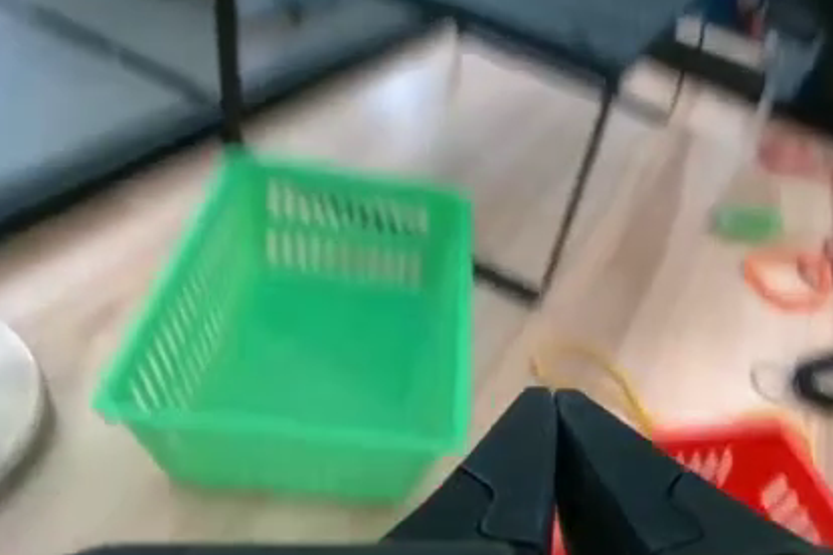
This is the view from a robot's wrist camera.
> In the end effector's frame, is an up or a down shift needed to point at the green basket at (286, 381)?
Move the gripper down.
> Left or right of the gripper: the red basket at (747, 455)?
That's right.
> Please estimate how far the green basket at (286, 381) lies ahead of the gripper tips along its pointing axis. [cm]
That'd be 15.6 cm.
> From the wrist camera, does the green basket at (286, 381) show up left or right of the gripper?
Should be left.
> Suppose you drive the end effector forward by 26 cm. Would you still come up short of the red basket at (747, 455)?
Nope.
